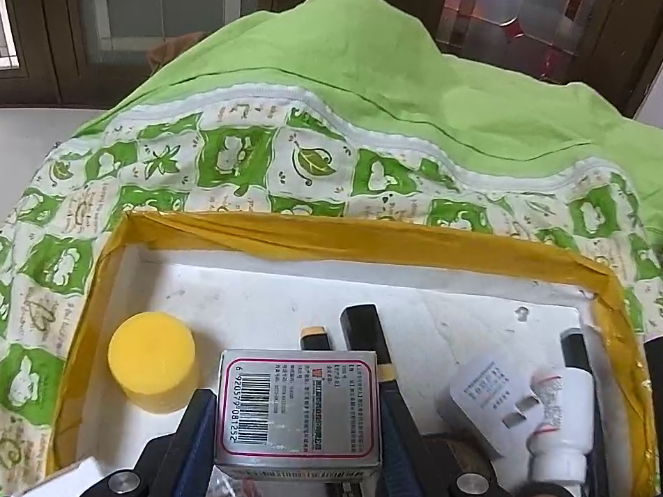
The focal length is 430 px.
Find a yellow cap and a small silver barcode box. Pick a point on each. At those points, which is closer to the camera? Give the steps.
Yellow cap: pixel (153, 359), depth ≈ 17.8 cm
Small silver barcode box: pixel (299, 411), depth ≈ 11.3 cm
Depths: 11.3 < 17.8
Closer to the camera: small silver barcode box
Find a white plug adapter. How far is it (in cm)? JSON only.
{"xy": [487, 401], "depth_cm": 19.1}
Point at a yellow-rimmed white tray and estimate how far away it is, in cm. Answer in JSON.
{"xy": [351, 233], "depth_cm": 21.7}
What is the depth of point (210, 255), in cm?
23.3
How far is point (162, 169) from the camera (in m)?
0.244
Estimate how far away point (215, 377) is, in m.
0.209
